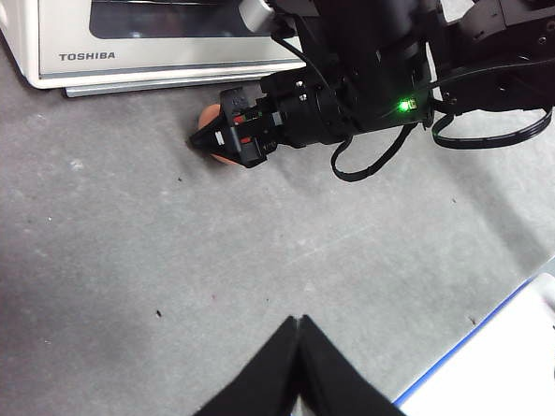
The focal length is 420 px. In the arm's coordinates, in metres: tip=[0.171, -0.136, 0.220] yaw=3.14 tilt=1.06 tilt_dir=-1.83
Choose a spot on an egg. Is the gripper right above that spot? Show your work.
Egg: at (210, 118)
Spot straight below the gripper: below the image
Error right in the image ≈ -0.021 m
Error up in the image ≈ 0.260 m
Image right, in the arm's axes = (cos(yaw), sin(yaw)) = (cos(3.14), sin(3.14)) = (-1.000, 0.002)
Image up, in the arm's axes = (-sin(yaw), cos(yaw)) = (-0.002, -1.000)
Move = error right × image right + error up × image up = -0.021 × (-1.000, 0.002) + 0.260 × (-0.002, -1.000) = (0.020, -0.260) m
Goal = tip + move = (0.171, -0.136) + (0.020, -0.260) = (0.191, -0.396) m
Length of the move = √(0.020² + (-0.260)²) = 0.261 m
Lined up (within 0.02 m)? 0.261 ≥ 0.02, so no
